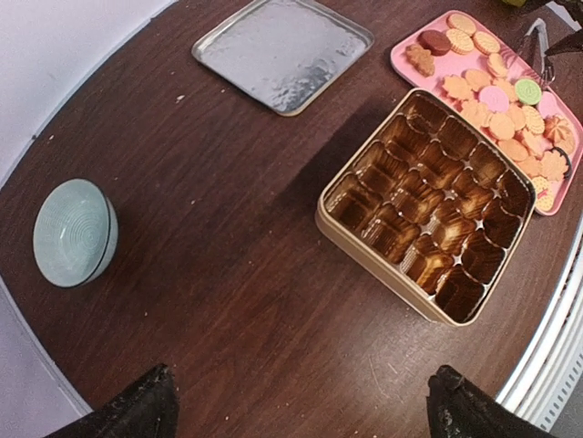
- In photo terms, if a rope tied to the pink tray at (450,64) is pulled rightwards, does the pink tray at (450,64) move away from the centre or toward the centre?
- Away from the centre.
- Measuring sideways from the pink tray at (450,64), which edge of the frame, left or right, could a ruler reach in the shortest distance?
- Right.
